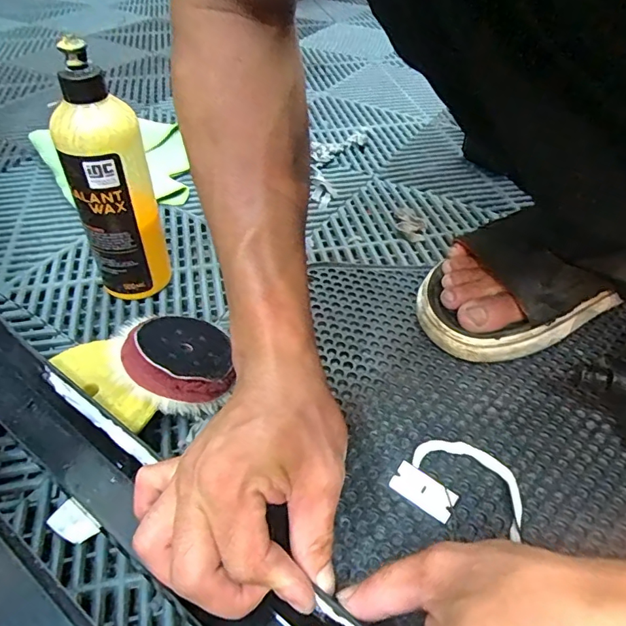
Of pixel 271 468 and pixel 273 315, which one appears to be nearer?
pixel 271 468

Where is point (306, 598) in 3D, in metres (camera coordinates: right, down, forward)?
(-0.003, 0.137, 0.241)

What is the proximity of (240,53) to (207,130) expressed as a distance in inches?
1.86

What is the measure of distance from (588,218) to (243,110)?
0.982ft

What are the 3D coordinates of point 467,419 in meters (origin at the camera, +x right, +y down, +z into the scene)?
(0.114, 0.078, 0.365)

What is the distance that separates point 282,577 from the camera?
234 mm

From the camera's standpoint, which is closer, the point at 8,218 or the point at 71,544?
the point at 71,544

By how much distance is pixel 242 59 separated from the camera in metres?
0.28

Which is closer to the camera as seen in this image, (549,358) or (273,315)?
(273,315)

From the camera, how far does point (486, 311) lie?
1.314 feet

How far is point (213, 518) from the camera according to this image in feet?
0.75

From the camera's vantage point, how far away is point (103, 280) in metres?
0.47

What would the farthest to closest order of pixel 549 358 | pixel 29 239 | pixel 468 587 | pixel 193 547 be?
1. pixel 29 239
2. pixel 549 358
3. pixel 193 547
4. pixel 468 587

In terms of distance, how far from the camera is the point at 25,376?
0.34m

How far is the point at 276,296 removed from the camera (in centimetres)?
28.0

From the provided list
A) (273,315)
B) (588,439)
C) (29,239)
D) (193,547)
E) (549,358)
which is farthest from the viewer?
(29,239)

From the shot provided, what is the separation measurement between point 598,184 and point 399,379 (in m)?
0.23

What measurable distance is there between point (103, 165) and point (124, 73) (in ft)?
1.94

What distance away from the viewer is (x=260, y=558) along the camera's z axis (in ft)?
0.75

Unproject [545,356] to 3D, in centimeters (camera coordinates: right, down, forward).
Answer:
(19.4, 3.6, 41.2)

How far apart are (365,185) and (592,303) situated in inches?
11.75

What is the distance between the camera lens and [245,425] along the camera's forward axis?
9.65 inches

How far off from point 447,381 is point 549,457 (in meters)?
0.09
